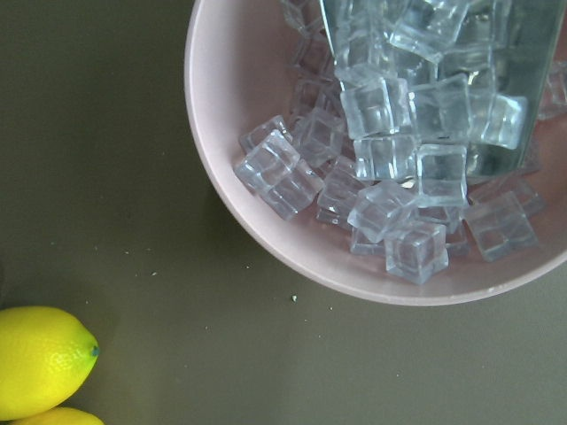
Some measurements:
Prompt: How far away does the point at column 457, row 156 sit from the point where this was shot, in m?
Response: The camera is 0.183 meters from the point at column 457, row 156.

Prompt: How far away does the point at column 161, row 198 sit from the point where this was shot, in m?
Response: The camera is 0.291 meters from the point at column 161, row 198.

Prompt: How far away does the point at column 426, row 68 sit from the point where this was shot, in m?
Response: The camera is 0.190 meters from the point at column 426, row 68.

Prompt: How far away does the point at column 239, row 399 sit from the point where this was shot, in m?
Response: The camera is 0.294 meters from the point at column 239, row 399.

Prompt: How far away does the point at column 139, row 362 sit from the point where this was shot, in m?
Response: The camera is 0.300 meters from the point at column 139, row 362.

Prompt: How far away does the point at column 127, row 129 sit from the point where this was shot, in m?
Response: The camera is 0.290 meters from the point at column 127, row 129.

